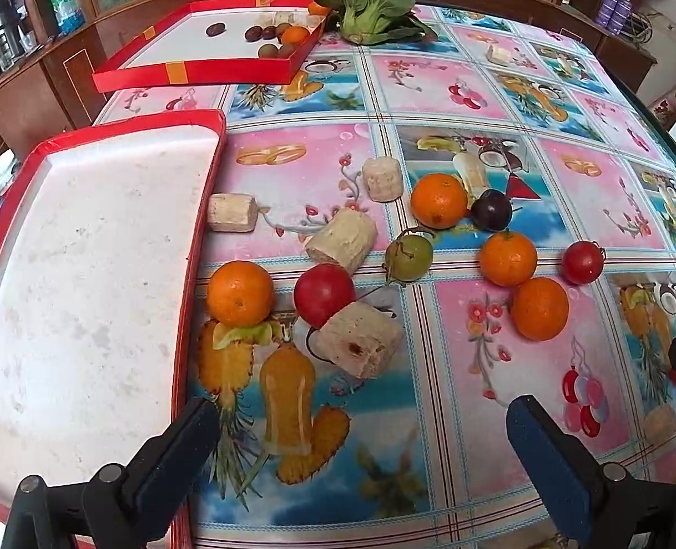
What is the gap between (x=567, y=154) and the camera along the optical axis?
26.6cm

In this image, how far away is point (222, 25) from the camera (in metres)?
0.358

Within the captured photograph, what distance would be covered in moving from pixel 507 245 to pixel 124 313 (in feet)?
0.745

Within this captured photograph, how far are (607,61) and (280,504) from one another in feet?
5.602

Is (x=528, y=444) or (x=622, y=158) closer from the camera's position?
(x=528, y=444)

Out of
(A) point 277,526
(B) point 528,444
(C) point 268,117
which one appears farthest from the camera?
(C) point 268,117

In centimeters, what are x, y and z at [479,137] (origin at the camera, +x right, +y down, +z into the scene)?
(12.2, -12.2, 26.5)

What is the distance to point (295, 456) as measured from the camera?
0.149 meters

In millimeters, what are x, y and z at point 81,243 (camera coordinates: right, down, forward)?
(-188, -27, 197)

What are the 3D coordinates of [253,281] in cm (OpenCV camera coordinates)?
(-4.2, 0.3, 16.6)

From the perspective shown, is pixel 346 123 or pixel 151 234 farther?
pixel 346 123

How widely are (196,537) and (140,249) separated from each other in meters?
0.175

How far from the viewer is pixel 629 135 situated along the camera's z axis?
1.026 feet

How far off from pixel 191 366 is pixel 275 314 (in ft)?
0.183

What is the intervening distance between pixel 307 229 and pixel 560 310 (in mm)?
158

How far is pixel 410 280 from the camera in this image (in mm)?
187

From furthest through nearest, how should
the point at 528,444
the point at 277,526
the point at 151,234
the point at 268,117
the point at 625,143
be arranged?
1. the point at 625,143
2. the point at 268,117
3. the point at 151,234
4. the point at 277,526
5. the point at 528,444

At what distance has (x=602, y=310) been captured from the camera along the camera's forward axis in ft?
0.613

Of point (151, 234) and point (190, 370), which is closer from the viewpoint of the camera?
point (190, 370)

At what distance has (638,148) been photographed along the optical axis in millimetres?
300

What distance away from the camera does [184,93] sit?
0.990ft

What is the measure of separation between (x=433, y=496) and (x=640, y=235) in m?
0.291

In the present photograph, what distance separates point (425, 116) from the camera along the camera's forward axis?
277 mm
